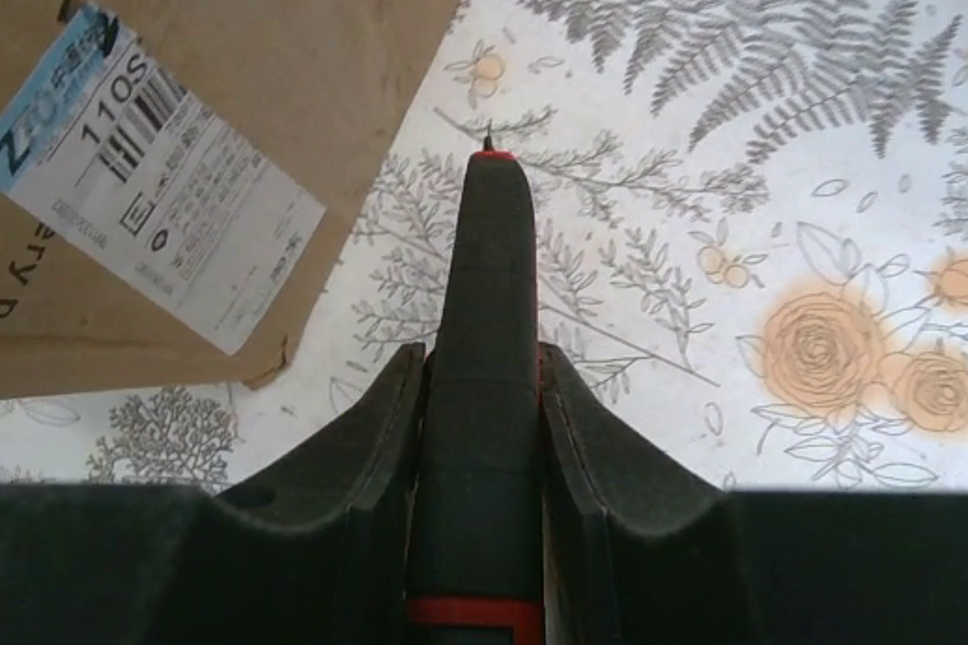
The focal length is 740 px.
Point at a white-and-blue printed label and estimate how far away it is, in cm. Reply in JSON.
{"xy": [144, 186], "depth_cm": 14.6}
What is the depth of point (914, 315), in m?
0.250
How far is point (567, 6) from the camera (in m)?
0.270
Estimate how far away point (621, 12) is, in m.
0.269
